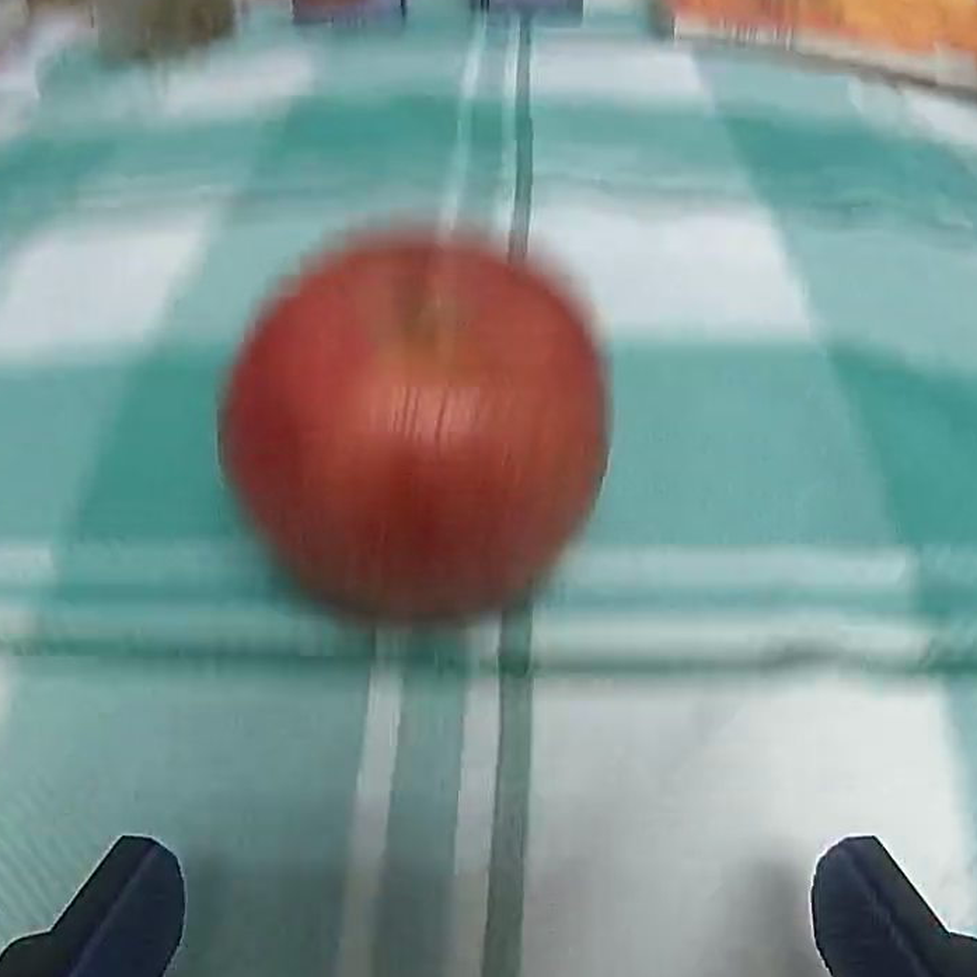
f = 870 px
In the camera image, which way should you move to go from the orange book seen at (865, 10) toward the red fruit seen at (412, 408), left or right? left
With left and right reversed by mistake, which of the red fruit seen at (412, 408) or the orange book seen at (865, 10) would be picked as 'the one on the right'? the red fruit
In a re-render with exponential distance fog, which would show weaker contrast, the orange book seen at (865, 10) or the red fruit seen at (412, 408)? the orange book
